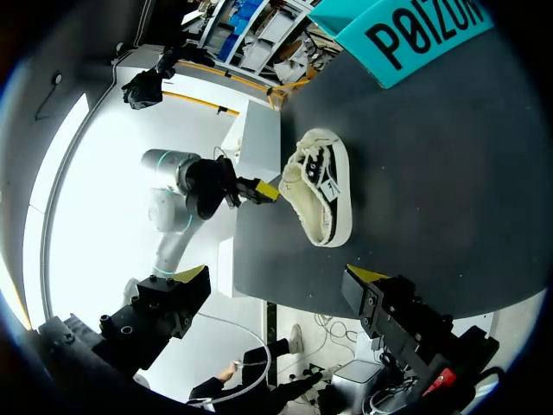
Work out how far the spot at (289,156) is from the camera's viewpoint. (Unit: m) -> 0.548
does the spot at (404,213) sit closer to the lens than the spot at (364,161) does -> Yes.
I'm wondering how far the spot at (289,156) is from the spot at (404,213). (Unit: m) -> 0.394
distance the spot at (249,110) and the spot at (223,340)
(Unit: m) -> 1.854
What is the depth value of the spot at (223,340) in m? -> 1.351
